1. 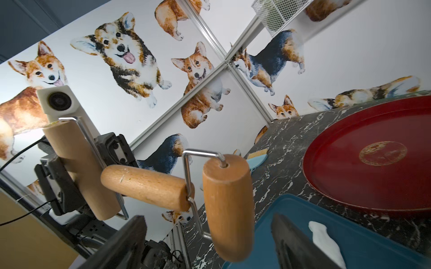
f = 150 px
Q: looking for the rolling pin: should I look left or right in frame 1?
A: left
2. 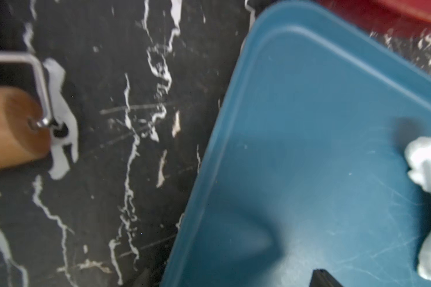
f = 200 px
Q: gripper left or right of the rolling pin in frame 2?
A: right
